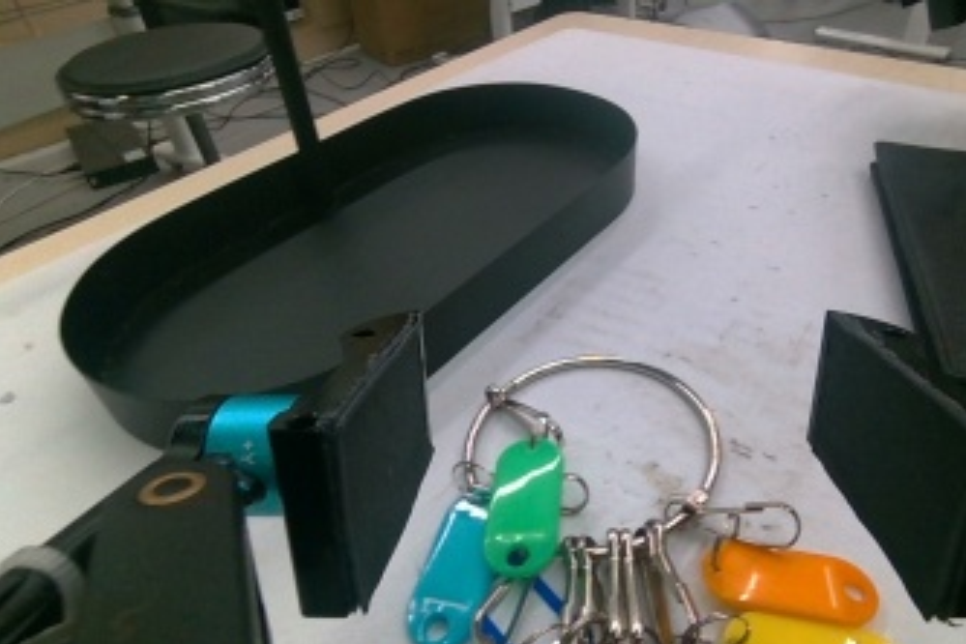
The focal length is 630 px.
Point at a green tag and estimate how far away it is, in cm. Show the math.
Position in the image: (526, 503)
Edge pixels: (490, 504), (557, 510)
Size in pixels = √((557 - 490)² + (510 - 504)²) = 67 px
Real size ≈ 2.0 cm
Depth = focal length · real size / size in pixels = 630 · 2.0 / 67 = 18.8 cm
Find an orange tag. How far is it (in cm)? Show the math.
Position in the image: (775, 581)
Edge pixels: (704, 569), (878, 599)
Size in pixels = √((878 - 704)² + (599 - 569)²) = 177 px
Real size ≈ 4.8 cm
Depth = focal length · real size / size in pixels = 630 · 4.8 / 177 = 17.1 cm
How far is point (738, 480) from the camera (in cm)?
20.7
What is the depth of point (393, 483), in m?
0.089
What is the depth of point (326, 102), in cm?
219.4
